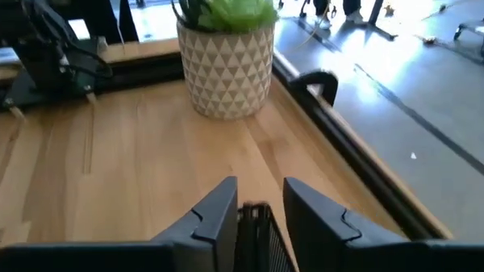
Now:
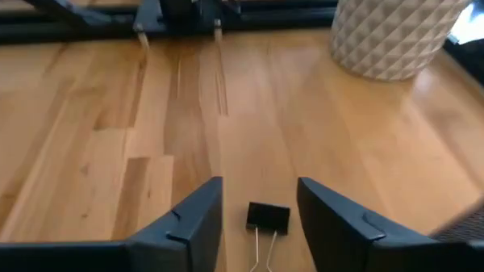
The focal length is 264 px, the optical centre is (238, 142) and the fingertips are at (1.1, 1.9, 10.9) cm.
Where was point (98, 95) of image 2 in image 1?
out of view
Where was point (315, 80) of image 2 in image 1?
[175, 128]
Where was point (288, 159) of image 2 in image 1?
[138, 207]
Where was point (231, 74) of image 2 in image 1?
[100, 132]
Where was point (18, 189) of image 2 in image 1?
out of view
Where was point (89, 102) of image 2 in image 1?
out of view
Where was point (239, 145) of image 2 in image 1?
[95, 201]
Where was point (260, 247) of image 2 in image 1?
out of view
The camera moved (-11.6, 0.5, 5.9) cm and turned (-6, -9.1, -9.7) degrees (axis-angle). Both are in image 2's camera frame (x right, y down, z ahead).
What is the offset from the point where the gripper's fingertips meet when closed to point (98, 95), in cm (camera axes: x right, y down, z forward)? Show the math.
Match in image 1: out of view, so can't triangulate
Estimated depth ≈ 30.2 cm
Right of the camera ≈ -16.3 cm
Down from the camera ≈ -5.4 cm
From the fingertips = (right, down, depth) − fingertips = (-16.3, -5.4, 30.2) − (1.1, 1.9, 10.9) = (-17.4, -7.3, 19.3) cm
Would the fingertips close on that exact spot? no
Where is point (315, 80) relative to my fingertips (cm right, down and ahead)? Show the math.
Match in image 1: (175, 128)
Lens distortion: small
Corrected for the turn = (175, 128) rotated by (6, 9.1, 9.7) degrees = (223, 94)
Disparity in x = 223 − 315 = -92 px
Pixels from centre = 223 − 238 = -15 px
Depth = (focal length × move right − pixels from centre × move ahead) ÷ disparity = (264 × (-11.6) − (-15) × 5.9) ÷ (-92) = (-3062.4 − (-88.5)) ÷ (-92) = -2973.9 ÷ (-92) = 32.3 cm
Right of the camera = (x − centre x) × depth ÷ focal length = (315 − 238) × 32.3 ÷ 264 = 9.4 cm
Down from the camera = (y − centre y) × depth ÷ focal length = (80 − 142) × 32.3 ÷ 264 = -7.6 cm
From the fingertips = (right, down, depth) − fingertips = (9.4, -7.6, 32.3) − (1.1, 1.9, 10.9) = (8.3, -9.5, 21.4) cm
Would the fingertips close on that exact spot? no
